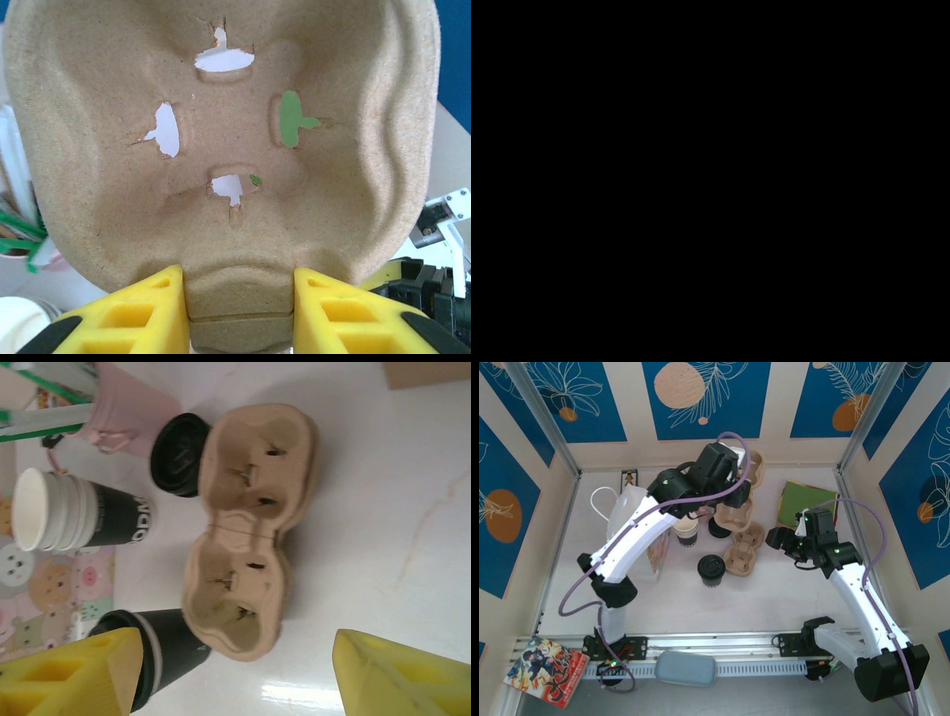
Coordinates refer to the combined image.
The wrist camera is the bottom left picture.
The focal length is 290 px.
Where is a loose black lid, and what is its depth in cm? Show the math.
Pixel: (179, 454)
Endpoints: (170, 492), (186, 413)
Size in the image = sqrt((186 - 170)^2 + (492 - 413)^2) = 81 px
Real size ≈ 9.0 cm
Distance from the camera = focal length * real size / size in the image = 290 * 9.0 / 81 = 32.2 cm
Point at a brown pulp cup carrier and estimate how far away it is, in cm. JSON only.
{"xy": [250, 532], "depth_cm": 23.7}
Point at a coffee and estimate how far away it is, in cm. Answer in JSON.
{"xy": [158, 649], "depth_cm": 24.7}
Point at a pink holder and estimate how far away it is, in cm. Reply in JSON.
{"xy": [126, 406], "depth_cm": 31.3}
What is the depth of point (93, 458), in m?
0.50
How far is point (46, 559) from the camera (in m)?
0.36
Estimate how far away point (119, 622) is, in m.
0.26
